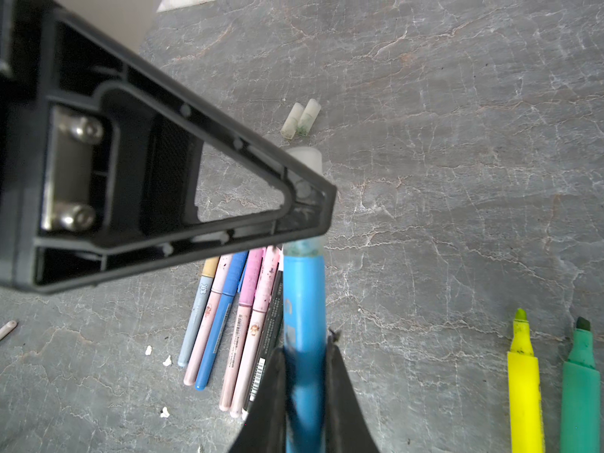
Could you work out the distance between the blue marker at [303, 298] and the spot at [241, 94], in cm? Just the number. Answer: 33.0
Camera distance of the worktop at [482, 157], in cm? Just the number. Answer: 21.0
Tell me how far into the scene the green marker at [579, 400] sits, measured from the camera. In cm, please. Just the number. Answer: 14.4
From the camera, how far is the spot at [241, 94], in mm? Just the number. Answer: 342
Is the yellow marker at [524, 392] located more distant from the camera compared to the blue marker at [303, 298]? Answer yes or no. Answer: Yes.
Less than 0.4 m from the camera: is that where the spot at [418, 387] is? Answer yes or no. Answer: Yes.
